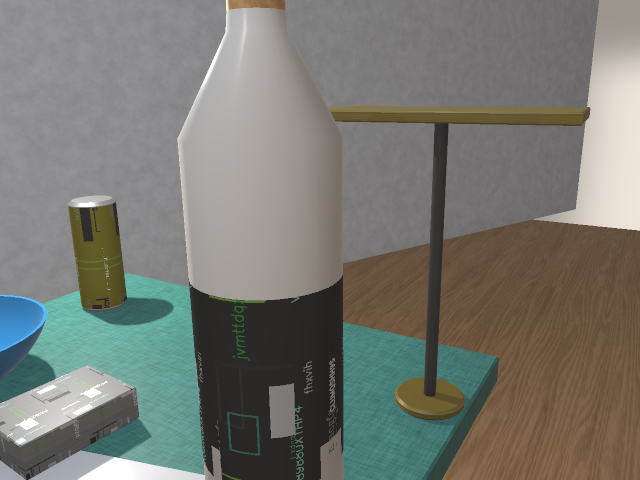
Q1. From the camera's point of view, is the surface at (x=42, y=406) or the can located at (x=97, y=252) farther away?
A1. The can located at (x=97, y=252)

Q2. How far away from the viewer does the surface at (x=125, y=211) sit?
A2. 260.5 cm

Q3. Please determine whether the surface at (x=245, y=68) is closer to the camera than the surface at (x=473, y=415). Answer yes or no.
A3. Yes

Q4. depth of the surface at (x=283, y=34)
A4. 27.7 cm

